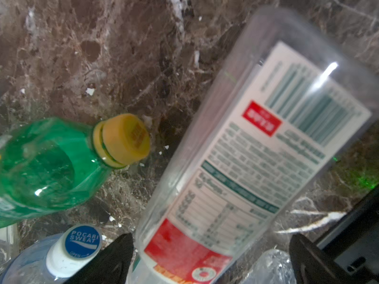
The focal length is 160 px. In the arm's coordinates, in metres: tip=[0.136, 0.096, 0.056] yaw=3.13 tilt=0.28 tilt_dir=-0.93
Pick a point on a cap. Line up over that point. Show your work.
Cap: at (81, 242)
Where the gripper would land: (219, 194)
Error right in the image ≈ -0.107 m
Error up in the image ≈ -0.027 m
Image right, in the arm's axes = (cos(yaw), sin(yaw)) = (cos(3.13), sin(3.13)) = (-1.000, 0.012)
Image up, in the arm's axes = (-sin(yaw), cos(yaw)) = (-0.012, -1.000)
Move = error right × image right + error up × image up = -0.107 × (-1.000, 0.012) + (-0.027) × (-0.012, -1.000) = (0.107, 0.026) m
Goal = tip + move = (0.136, 0.096) + (0.107, 0.026) = (0.243, 0.122) m
Distance to move = √(0.107² + 0.026²) = 0.110 m
Lined up before the move (within 0.02 m)? 0.110 ≥ 0.02, so no
